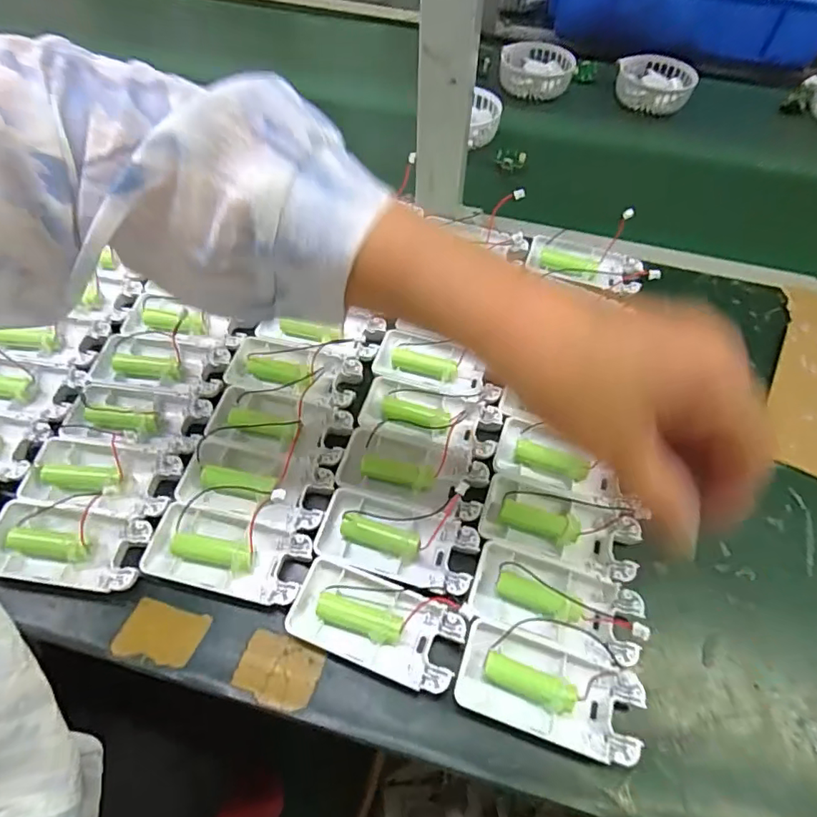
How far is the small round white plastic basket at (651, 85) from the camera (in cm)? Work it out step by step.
Edge pixels: (614, 84), (697, 84)
Physical size ≈ 10.2 cm
Size in pixels = 697 − 614 = 83 px
Focal length ≈ 530 px
Distance from the camera = focal length × physical size ÷ size in pixels = 530 × 10.2 ÷ 83 = 65.1 cm
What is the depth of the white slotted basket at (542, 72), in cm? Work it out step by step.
Edge pixels: (498, 68), (577, 68)
Physical size ≈ 10.2 cm
Size in pixels = 577 − 498 = 79 px
Distance from the camera = focal length × physical size ÷ size in pixels = 530 × 10.2 ÷ 79 = 68.4 cm
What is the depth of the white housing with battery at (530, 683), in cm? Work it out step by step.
Edge pixels: (456, 675), (643, 745)
Physical size ≈ 10.6 cm
Size in pixels = √((643 − 456)² + (745 − 675)²) = 200 px
Distance from the camera = focal length × physical size ÷ size in pixels = 530 × 10.6 ÷ 200 = 28.1 cm
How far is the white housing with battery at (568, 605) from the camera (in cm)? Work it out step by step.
Edge pixels: (474, 577), (647, 637)
Physical size ≈ 10.6 cm
Size in pixels = √((647 − 474)² + (637 − 577)²) = 183 px
Distance from the camera = focal length × physical size ÷ size in pixels = 530 × 10.6 ÷ 183 = 30.7 cm
